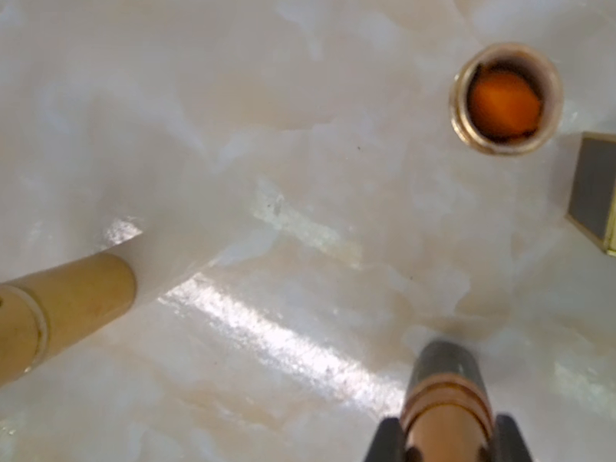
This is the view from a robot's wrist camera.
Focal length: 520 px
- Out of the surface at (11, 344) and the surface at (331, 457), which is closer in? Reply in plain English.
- Between the surface at (11, 344) and the surface at (331, 457), the one more in the foreground is the surface at (11, 344).
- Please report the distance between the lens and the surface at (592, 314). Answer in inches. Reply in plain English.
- The estimated depth of the surface at (592, 314) from the camera is 5.0 inches.
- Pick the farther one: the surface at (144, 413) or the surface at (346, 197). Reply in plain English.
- Between the surface at (144, 413) and the surface at (346, 197), the object deeper in the scene is the surface at (144, 413).
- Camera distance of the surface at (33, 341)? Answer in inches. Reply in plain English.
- The surface at (33, 341) is at a depth of 5.1 inches.
